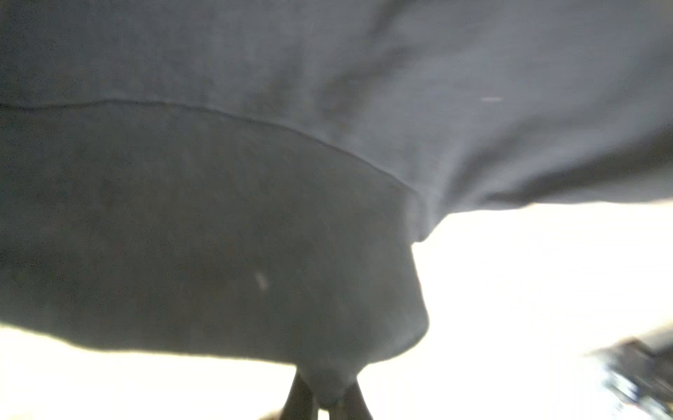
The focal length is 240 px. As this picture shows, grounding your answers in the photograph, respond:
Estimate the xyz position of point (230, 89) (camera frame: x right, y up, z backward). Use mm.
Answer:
(-32, 36, -81)

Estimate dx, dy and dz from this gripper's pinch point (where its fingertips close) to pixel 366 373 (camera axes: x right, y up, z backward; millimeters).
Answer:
(31, -60, -69)

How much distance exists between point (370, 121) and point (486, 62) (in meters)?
0.050

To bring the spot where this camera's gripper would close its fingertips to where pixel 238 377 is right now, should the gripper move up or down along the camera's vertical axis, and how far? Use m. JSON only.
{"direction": "down", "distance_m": 0.047}

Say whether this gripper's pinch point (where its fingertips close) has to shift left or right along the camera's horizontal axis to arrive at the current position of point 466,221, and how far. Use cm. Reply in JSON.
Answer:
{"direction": "right", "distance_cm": 8.0}

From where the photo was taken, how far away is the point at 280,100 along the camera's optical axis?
3.34 inches

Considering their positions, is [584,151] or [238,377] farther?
[238,377]

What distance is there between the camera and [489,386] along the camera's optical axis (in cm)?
19.9

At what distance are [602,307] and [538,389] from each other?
0.293ft

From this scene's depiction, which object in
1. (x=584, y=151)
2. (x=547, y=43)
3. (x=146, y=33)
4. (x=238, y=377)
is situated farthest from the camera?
(x=238, y=377)

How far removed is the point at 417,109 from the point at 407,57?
0.018 metres

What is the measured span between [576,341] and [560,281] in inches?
3.13

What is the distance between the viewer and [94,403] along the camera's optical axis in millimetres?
129

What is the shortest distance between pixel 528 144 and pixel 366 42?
0.087 m

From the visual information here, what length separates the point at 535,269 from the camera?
0.523ft

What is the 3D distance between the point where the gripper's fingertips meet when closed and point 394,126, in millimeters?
84

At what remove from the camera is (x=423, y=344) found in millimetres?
163

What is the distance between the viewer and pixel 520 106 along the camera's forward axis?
0.332 feet

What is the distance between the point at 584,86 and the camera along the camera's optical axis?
101 mm

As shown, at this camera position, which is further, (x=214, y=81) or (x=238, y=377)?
(x=238, y=377)

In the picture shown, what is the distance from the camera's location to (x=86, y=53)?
72 millimetres

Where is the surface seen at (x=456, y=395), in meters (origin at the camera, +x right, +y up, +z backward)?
(0.109, -0.148, -0.193)

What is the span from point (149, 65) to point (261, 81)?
3.5 centimetres

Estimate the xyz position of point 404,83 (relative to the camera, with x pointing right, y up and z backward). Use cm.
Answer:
(3.0, 4.2, -8.8)

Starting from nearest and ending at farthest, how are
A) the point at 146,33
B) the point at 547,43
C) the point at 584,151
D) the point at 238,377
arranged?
the point at 146,33 < the point at 547,43 < the point at 584,151 < the point at 238,377

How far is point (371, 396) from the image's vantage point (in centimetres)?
17.1

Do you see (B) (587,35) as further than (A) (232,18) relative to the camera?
Yes
